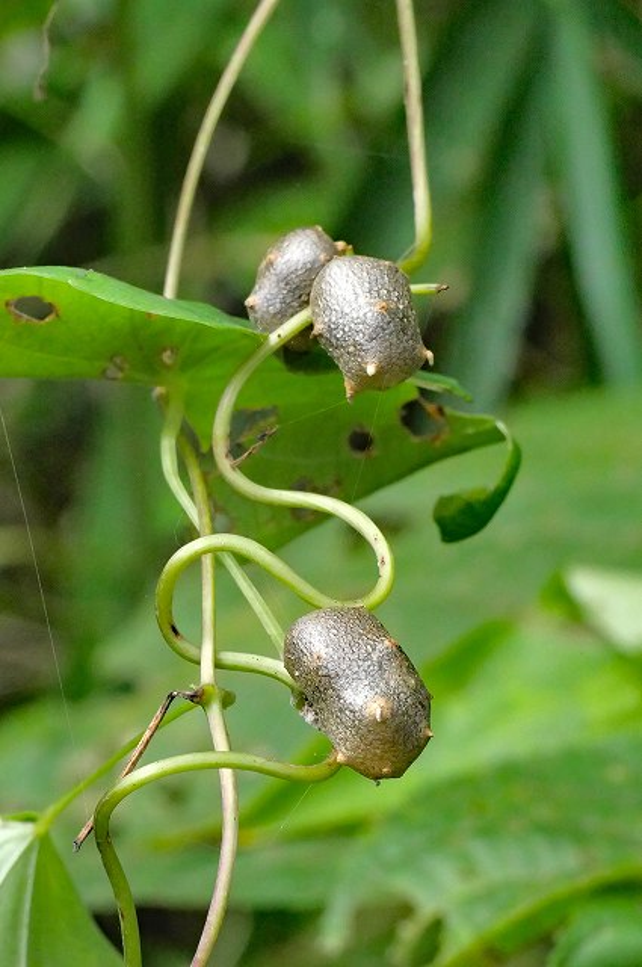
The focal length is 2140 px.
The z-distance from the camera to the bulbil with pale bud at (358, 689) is 13 inches.
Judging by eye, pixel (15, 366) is 15 inches from the camera.
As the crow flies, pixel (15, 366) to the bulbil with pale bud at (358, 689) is 4 inches.
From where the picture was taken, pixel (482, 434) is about 16 inches away.
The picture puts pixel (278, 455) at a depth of 16 inches.
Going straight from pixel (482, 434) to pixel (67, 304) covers 4 inches.
